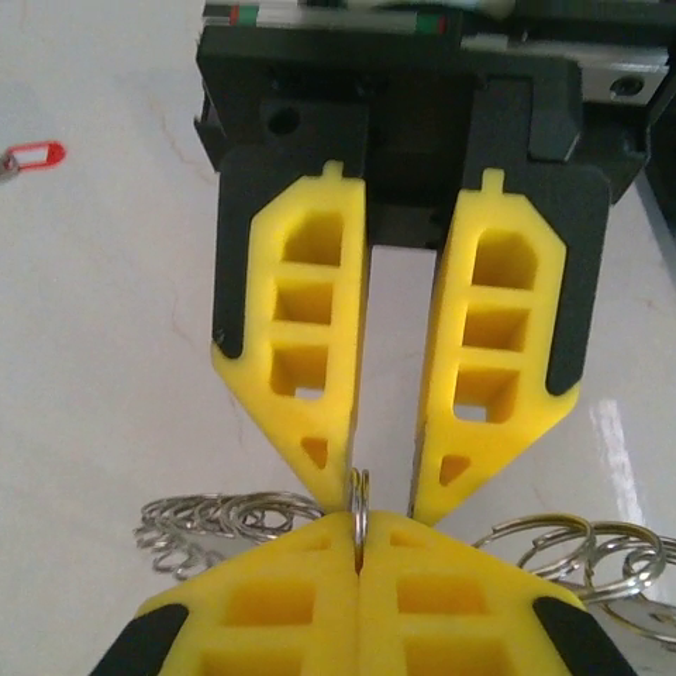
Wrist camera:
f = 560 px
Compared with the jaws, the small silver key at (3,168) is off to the left.
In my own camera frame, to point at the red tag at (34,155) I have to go up.
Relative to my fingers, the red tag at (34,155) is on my left.
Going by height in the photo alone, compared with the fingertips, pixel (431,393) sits higher.
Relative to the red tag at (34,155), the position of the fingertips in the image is lower.
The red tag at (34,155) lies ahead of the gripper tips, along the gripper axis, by 13.7 inches.
